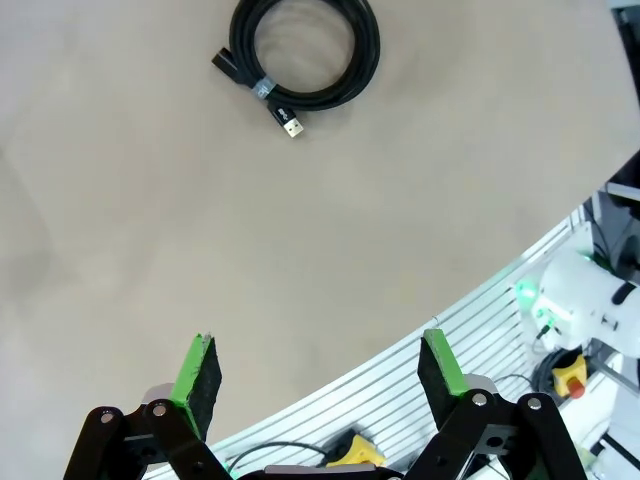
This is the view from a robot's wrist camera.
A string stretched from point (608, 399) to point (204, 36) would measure 129.3 centimeters.
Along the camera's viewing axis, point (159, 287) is 29.8 centimeters out.
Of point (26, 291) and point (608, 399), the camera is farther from point (608, 399).
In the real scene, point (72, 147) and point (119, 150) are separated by 4.5 centimeters, point to point.
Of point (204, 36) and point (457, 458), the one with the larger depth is point (204, 36).
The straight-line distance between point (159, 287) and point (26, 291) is 14.3 centimeters.
